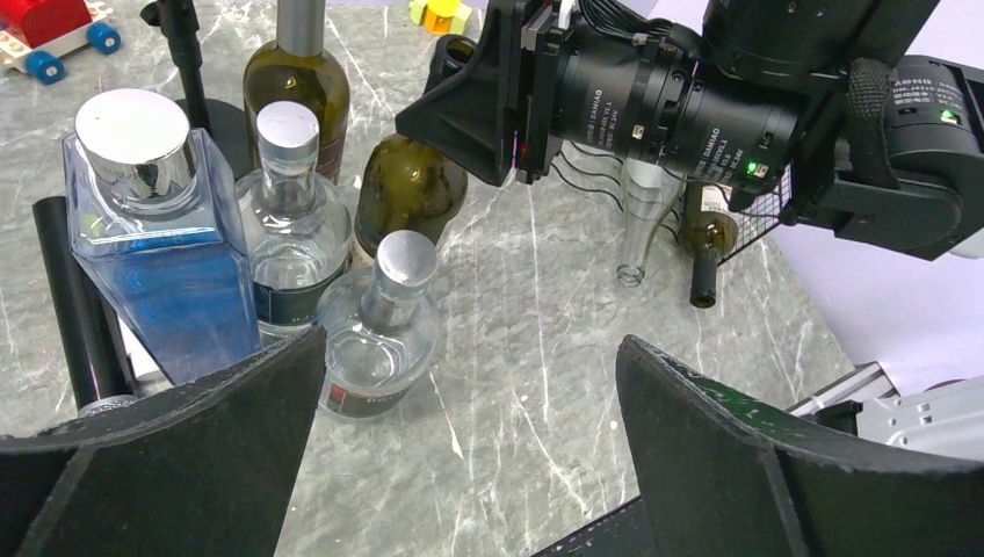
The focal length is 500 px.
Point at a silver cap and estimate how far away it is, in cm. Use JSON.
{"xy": [131, 122], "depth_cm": 17.6}
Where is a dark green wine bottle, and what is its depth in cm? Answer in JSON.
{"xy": [708, 232], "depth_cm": 62.9}
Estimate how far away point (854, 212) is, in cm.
21.1
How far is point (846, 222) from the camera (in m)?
0.218
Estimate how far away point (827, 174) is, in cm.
20.8
